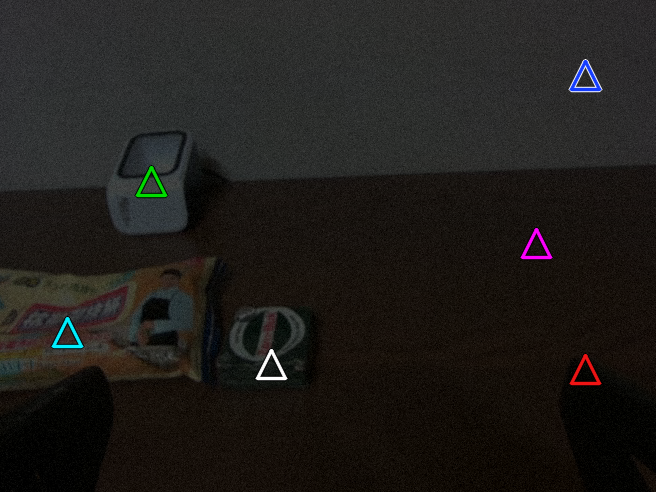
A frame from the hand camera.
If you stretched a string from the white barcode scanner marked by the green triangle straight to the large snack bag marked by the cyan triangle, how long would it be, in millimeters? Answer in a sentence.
A straight line from the white barcode scanner marked by the green triangle to the large snack bag marked by the cyan triangle would be 214 mm long.

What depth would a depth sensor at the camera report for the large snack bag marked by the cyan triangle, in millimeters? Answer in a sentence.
The depth of the large snack bag marked by the cyan triangle is 312 mm.

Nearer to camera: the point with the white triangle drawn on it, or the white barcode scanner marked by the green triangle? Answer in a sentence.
The point with the white triangle drawn on it and the white barcode scanner marked by the green triangle differ in depth, and the closer of them is the point with the white triangle drawn on it.

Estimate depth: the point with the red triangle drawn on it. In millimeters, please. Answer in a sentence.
By my estimate, the point with the red triangle drawn on it is 87 mm from the camera.

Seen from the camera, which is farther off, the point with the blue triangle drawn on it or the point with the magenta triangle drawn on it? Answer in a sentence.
In this photo, of the point with the blue triangle drawn on it and the point with the magenta triangle drawn on it, the more distant one is the point with the blue triangle drawn on it.

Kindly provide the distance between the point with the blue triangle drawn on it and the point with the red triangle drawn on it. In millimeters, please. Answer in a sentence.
Measured in 3D, the distance from the point with the blue triangle drawn on it to the point with the red triangle drawn on it is 553 mm.

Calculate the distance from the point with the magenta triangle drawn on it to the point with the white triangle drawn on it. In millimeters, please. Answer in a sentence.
Measured in 3D, the distance from the point with the magenta triangle drawn on it to the point with the white triangle drawn on it is 293 mm.

